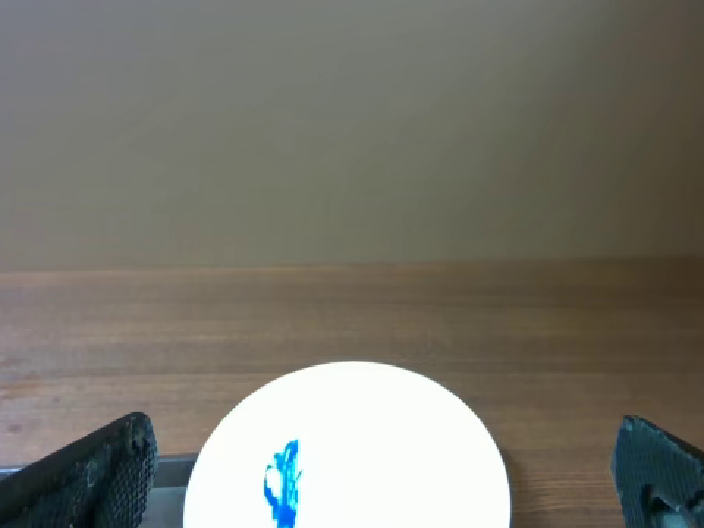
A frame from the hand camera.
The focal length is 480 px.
[request] How much should the claw move across and up or down to aim at the plain pale plate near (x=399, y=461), in millimeters?
[reply] 9 mm right / 175 mm down
[request] how much further forward from the jaw tips to the plain pale plate
(Unit: millimeters)
[reply] 156 mm
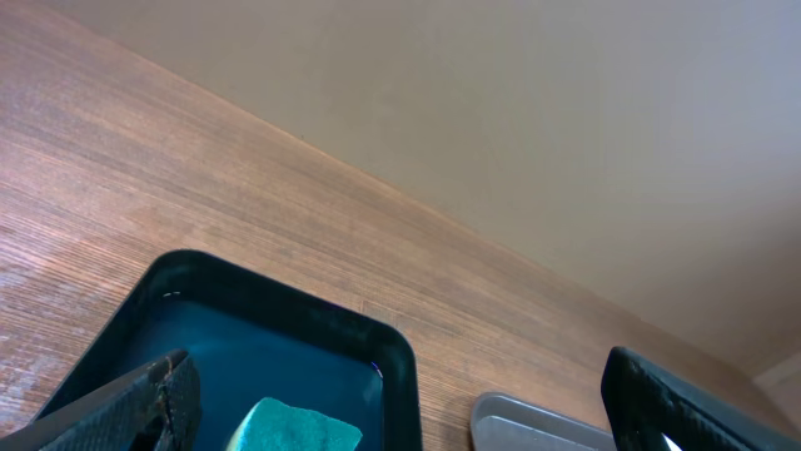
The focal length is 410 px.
[request] How much should the claw move across and up or down to aim at the sponge, in millimeters?
[reply] 64 mm left / 119 mm down
[request] how much further forward from the jaw tips to the sponge
(Unit: millimeters)
[reply] 76 mm
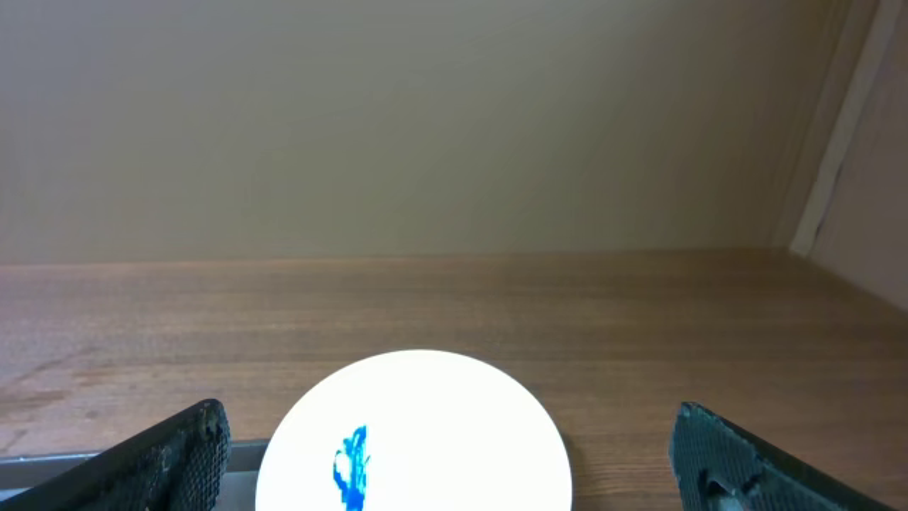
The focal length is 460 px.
[request] How much should the claw move across and up or down to aim at the plain pale plate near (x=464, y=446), in millimeters?
[reply] 9 mm right / 175 mm down
[request] how much further forward from the jaw tips to the plain pale plate
(Unit: millimeters)
[reply] 155 mm
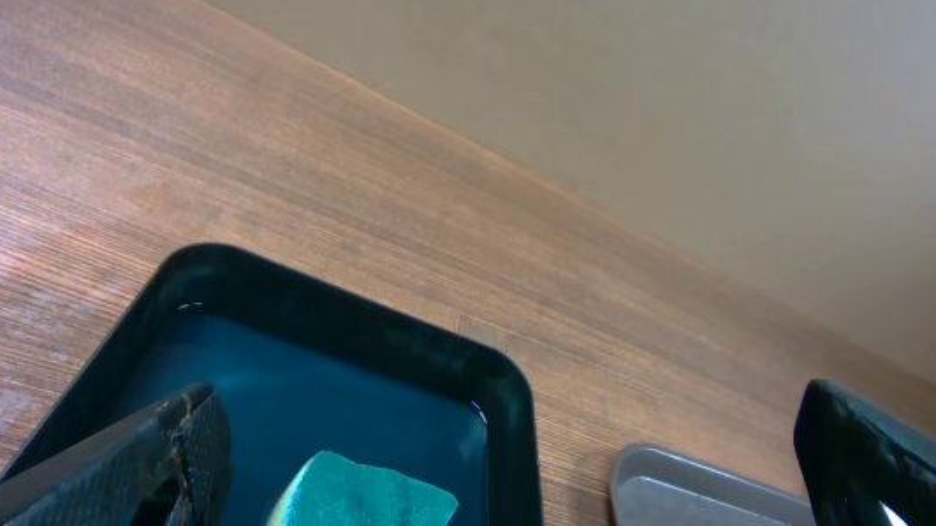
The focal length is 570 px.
[request] How much should the claw move across and up or down to aim at the sponge, in millimeters?
[reply] 64 mm left / 119 mm down
[request] how much further forward from the jaw tips to the sponge
(Unit: millimeters)
[reply] 76 mm
